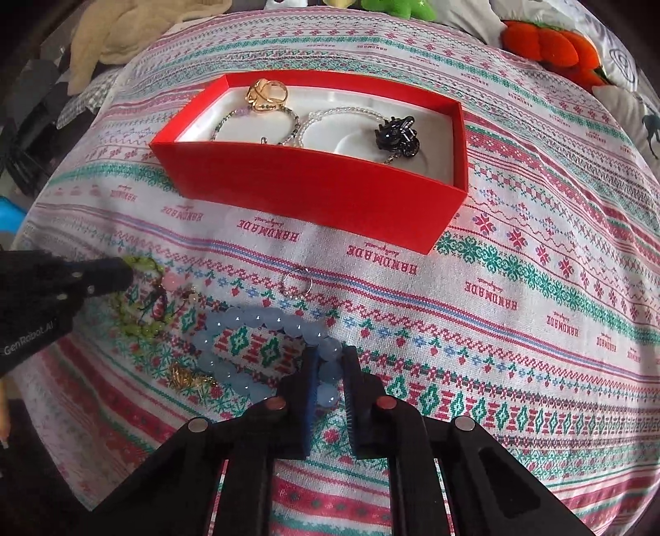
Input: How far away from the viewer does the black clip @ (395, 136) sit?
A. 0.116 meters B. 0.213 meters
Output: A
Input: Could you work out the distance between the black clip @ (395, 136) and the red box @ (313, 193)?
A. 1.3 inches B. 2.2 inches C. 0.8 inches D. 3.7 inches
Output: B
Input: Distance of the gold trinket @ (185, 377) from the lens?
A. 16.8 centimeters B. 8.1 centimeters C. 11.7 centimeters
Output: C
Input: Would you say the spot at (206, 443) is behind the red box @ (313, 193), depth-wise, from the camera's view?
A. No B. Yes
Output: A
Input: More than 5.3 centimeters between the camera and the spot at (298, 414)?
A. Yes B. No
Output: A
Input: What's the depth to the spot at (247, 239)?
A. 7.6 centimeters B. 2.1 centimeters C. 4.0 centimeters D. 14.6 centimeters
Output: D
